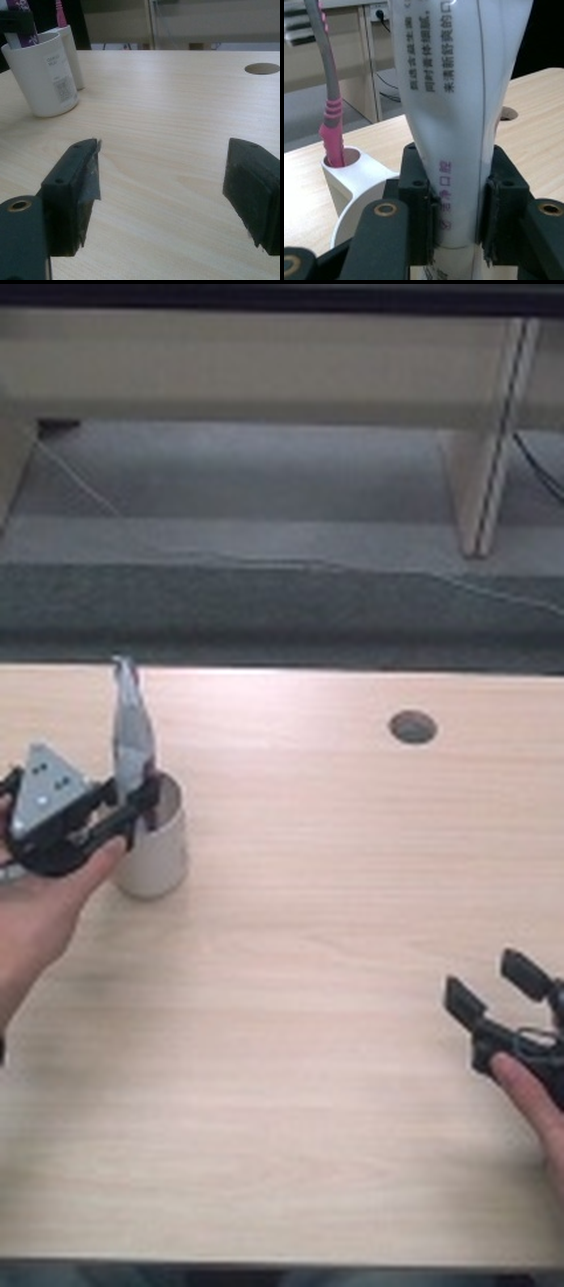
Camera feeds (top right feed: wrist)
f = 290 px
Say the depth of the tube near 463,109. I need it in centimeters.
Approximately 7.0 cm.

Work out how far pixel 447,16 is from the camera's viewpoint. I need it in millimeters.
It's about 61 mm away.

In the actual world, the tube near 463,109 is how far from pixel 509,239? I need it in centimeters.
Around 3.8 cm, point to point.

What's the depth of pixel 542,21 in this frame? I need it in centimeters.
117.8 cm, roughly.

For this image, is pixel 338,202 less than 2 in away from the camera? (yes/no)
No.

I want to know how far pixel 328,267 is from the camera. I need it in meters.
Roughly 0.066 m.

